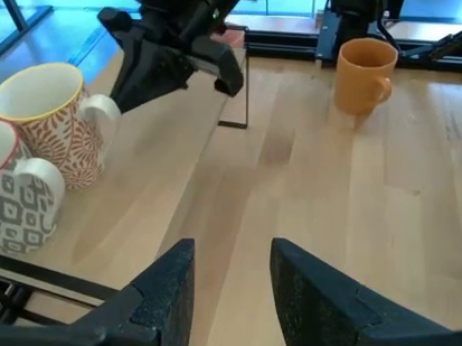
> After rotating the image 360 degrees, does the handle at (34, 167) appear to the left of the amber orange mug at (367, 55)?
yes
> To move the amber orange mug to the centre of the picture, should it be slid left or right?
left
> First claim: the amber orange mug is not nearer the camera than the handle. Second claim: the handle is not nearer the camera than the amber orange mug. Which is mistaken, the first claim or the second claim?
the second claim
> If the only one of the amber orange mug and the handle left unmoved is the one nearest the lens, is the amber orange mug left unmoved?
no
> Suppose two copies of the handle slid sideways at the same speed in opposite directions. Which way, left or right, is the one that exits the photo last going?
right
